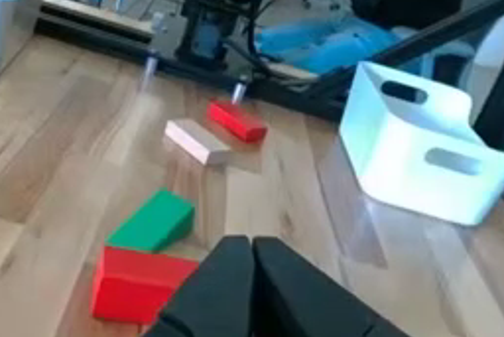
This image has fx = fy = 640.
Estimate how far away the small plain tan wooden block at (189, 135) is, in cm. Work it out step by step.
True size ≈ 6.6 cm
Edges: (169, 120), (225, 162)
Size in pixels = √((225 − 169)² + (162 − 120)²) = 70 px
Distance from the camera = focal length × true size ÷ size in pixels = 640 × 6.6 ÷ 70 = 60.3 cm
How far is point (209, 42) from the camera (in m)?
0.740
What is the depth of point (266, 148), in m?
0.642
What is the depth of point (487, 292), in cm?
50.5
